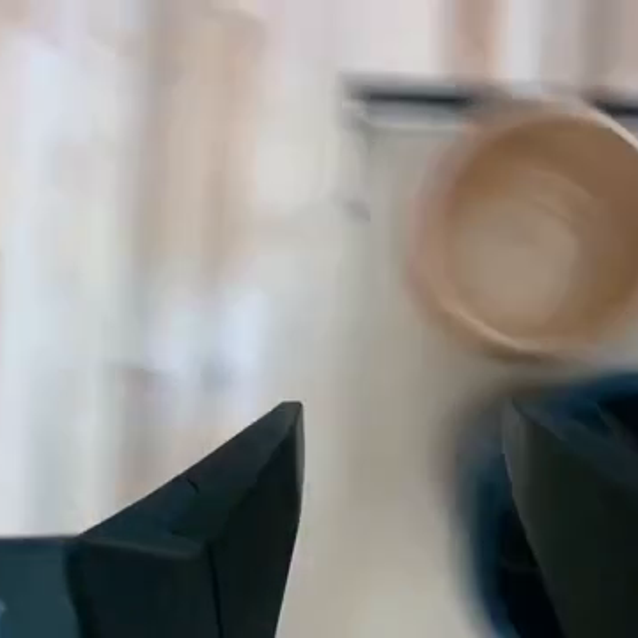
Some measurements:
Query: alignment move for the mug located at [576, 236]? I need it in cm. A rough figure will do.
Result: 8 to the right / 1 up
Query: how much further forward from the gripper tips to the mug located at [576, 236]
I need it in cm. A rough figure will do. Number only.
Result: 13
